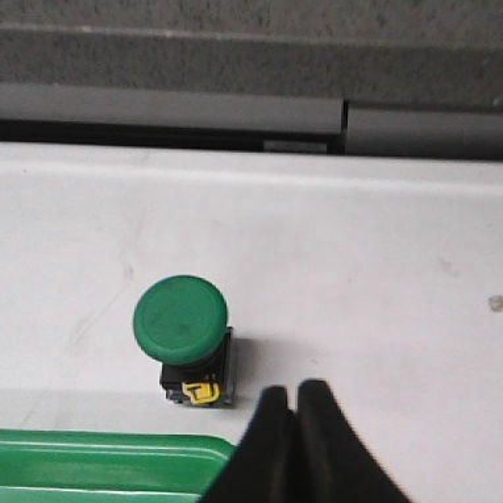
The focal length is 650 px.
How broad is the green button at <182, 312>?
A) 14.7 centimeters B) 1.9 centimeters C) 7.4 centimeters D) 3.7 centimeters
D
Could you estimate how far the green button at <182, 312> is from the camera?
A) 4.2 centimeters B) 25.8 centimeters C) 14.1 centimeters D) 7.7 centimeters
B
